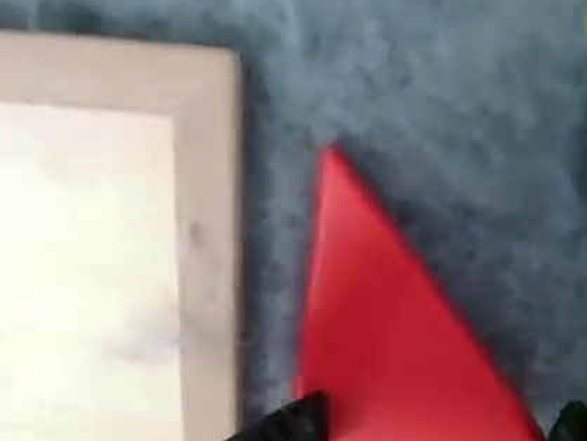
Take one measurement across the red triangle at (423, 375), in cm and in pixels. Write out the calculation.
Actual size ~ 3.8 cm
Endpoints: (299, 364), (509, 383)
Size in the image = sqrt((509 - 299)**2 + (383 - 364)**2) = 211 px
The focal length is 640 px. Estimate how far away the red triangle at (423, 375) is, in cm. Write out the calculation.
Depth = focal length * actual size / size in the image = 640 * 3.8 / 211 = 11.5 cm
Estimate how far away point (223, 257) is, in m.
0.108
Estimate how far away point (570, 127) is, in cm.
10.4
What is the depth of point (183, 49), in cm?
9.4
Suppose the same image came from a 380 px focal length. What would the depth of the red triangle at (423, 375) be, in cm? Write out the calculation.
Depth = focal length * actual size / size in the image = 380 * 3.8 / 211 = 6.8 cm
